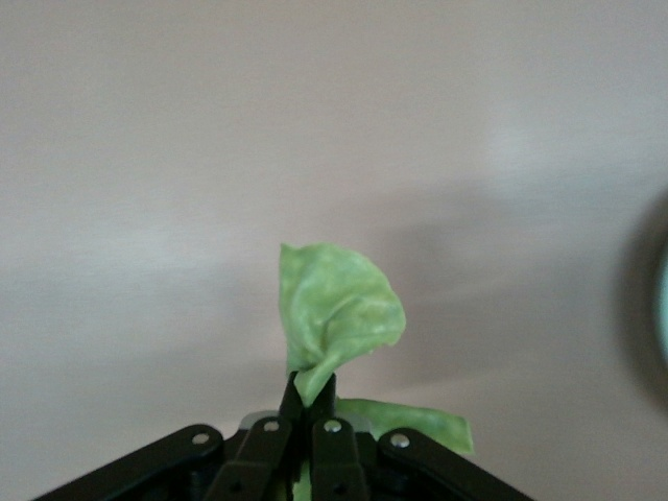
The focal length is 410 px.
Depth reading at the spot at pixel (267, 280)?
Its depth is about 0.256 m.
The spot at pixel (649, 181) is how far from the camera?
Depth: 0.251 m.
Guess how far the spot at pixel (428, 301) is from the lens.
It's roughly 0.257 m from the lens.
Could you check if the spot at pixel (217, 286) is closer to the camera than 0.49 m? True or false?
true
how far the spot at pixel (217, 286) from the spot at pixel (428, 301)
That's roughly 0.134 m.
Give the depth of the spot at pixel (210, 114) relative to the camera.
Roughly 0.250 m from the viewpoint.
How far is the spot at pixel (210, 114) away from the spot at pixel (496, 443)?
0.279 m or so.
